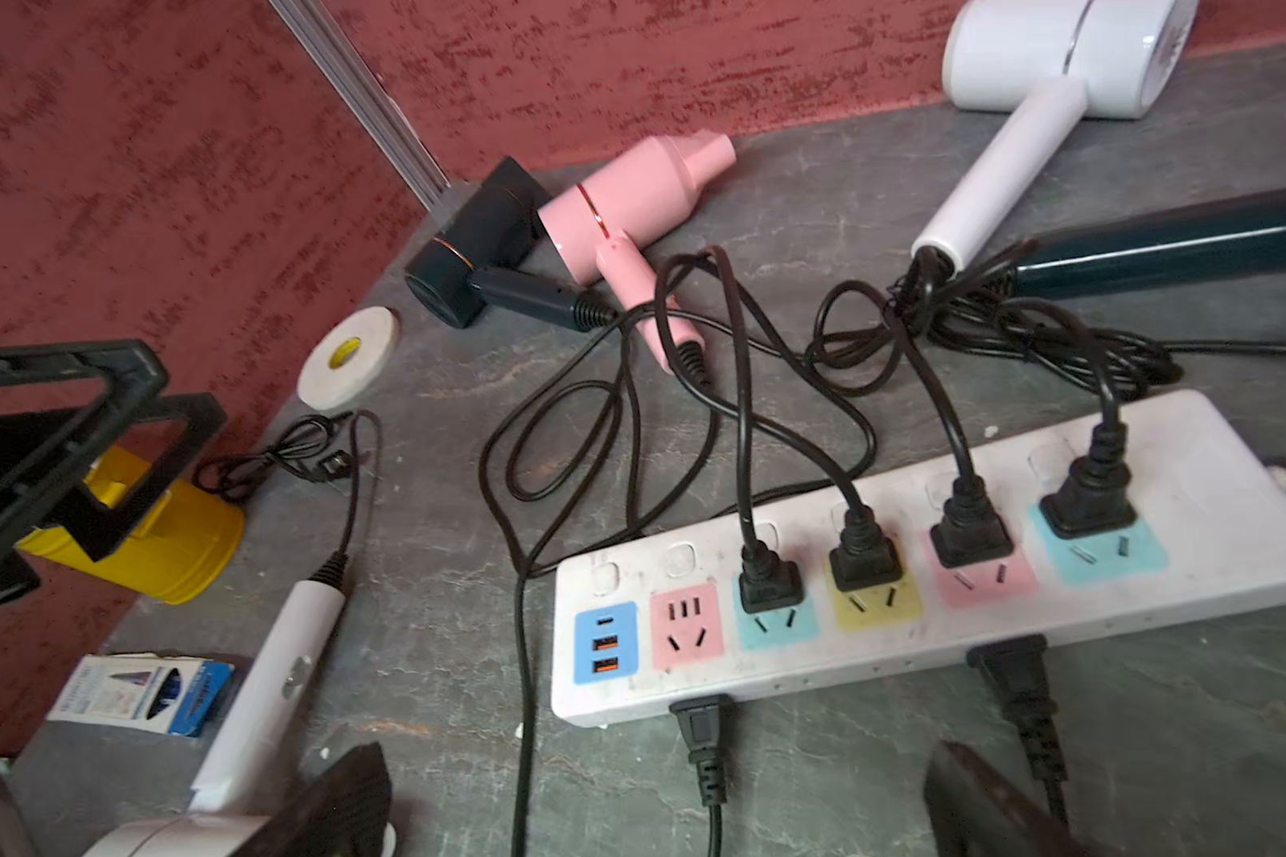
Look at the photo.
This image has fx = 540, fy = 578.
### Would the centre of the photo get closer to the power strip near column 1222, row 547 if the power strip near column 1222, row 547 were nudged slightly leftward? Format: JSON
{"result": "yes"}

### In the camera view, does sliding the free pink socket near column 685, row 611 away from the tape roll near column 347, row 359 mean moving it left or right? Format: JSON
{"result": "right"}

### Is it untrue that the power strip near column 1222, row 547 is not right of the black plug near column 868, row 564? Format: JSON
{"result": "yes"}

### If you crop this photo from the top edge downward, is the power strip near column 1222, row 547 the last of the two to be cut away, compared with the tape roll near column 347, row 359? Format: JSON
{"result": "yes"}

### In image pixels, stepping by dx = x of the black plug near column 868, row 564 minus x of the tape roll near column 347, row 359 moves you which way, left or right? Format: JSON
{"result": "right"}

